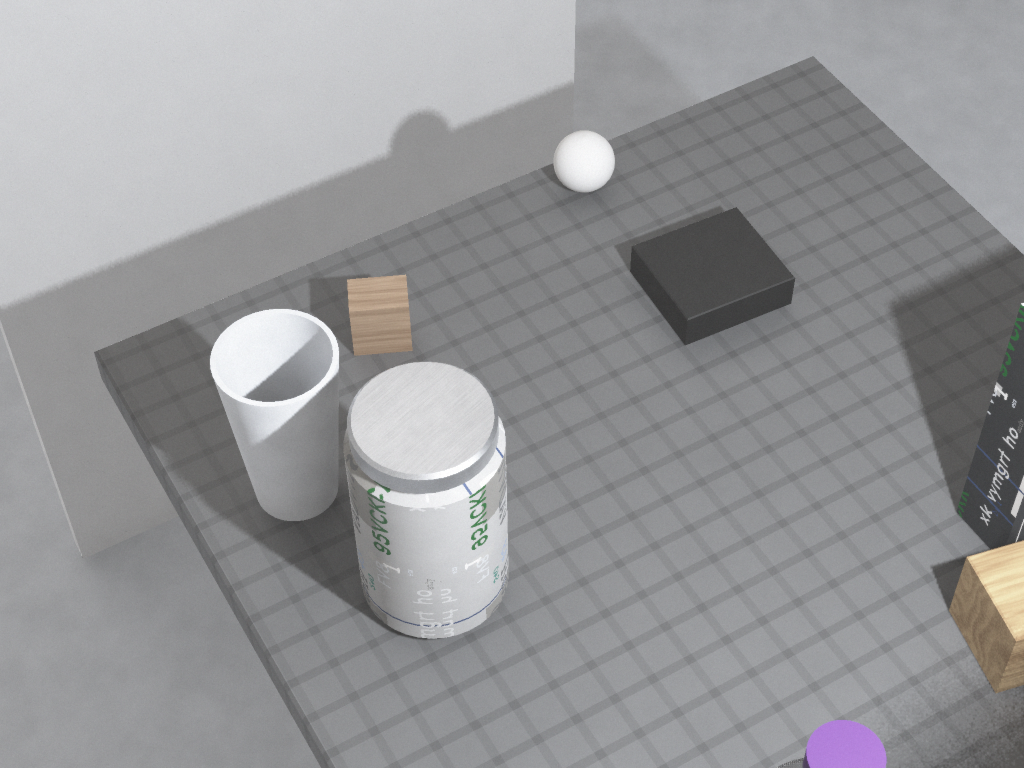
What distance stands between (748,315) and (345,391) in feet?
0.817

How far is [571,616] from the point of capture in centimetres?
96.1

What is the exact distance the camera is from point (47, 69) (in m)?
1.339

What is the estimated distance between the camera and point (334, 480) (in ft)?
3.273

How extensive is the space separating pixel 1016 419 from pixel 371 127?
0.787m

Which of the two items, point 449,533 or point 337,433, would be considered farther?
point 337,433

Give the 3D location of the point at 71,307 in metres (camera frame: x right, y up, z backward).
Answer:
(-0.374, 0.065, -1.519)

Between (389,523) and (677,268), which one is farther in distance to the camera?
(677,268)

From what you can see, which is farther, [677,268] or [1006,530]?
[677,268]

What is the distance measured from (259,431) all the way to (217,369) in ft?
0.127

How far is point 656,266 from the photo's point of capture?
109.1 cm

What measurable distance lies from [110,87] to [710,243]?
53.4 centimetres

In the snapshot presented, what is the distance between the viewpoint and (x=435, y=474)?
0.843 metres

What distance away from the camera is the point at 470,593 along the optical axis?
92.3 centimetres

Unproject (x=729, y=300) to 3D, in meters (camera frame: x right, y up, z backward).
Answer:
(0.131, 0.050, -1.073)

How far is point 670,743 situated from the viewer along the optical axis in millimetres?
912

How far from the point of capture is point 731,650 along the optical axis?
3.105 ft
